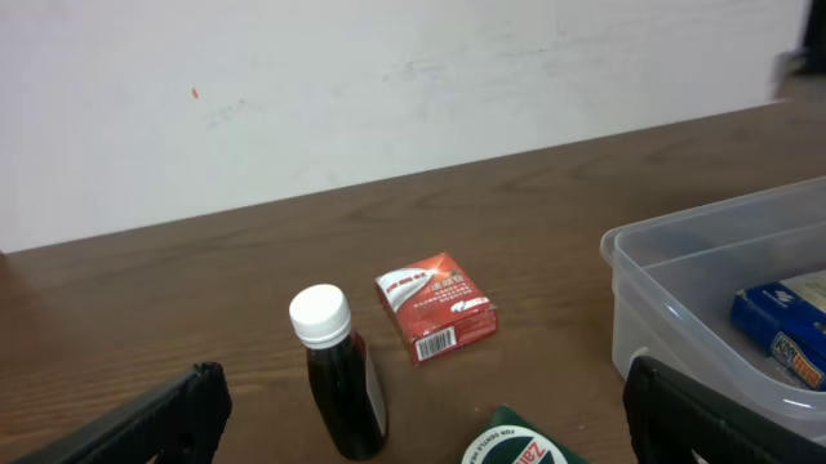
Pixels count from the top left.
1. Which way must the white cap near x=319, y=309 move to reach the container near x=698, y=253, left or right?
Right
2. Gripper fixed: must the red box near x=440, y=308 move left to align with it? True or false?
True
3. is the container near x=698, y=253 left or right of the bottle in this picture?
Right
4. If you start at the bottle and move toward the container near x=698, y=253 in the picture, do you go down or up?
Up
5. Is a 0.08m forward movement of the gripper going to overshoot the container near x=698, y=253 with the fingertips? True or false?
False
